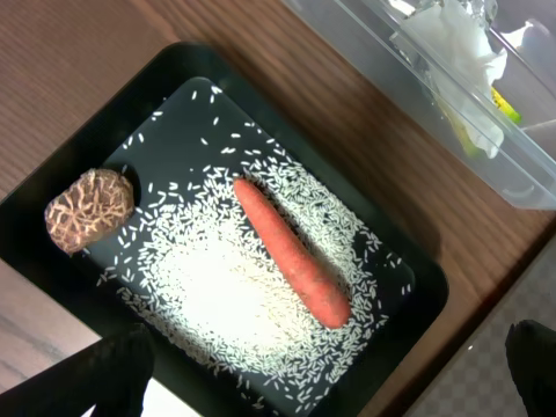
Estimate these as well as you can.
Would the gripper have to move left or right to meet the carrot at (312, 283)?
Left for the carrot.
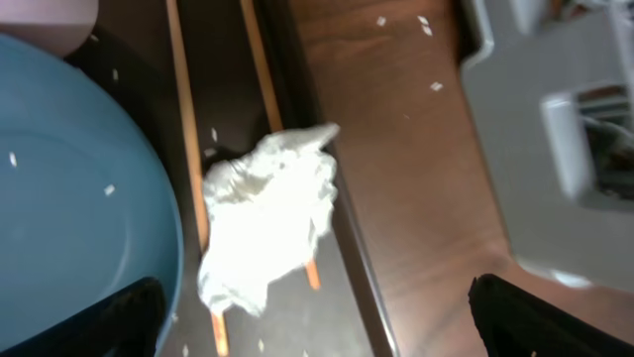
Would the gripper have to move left or right to meet the white tissue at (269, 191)?
Left for the white tissue.
